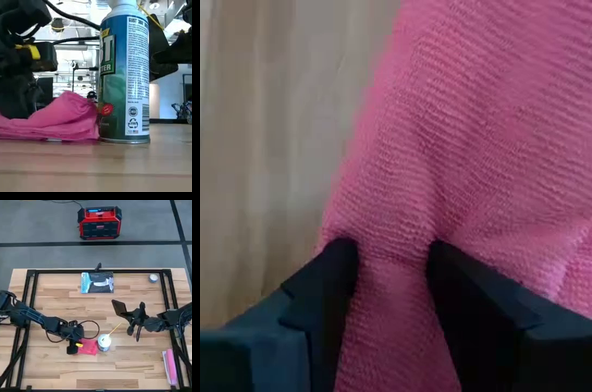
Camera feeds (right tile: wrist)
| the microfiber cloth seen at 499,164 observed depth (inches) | 4 |
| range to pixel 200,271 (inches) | 3 |
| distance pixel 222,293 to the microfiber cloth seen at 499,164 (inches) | 3 |
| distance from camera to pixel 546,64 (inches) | 4 |
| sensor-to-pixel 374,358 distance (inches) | 4 |
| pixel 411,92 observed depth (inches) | 4 |
